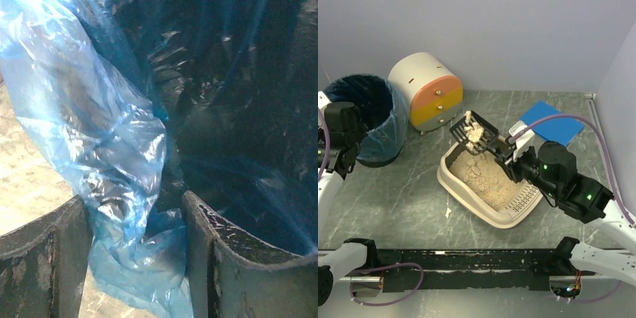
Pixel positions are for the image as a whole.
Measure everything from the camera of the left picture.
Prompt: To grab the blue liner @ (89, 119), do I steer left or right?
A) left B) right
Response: A

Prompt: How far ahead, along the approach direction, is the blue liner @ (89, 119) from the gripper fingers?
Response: 0.9 centimetres

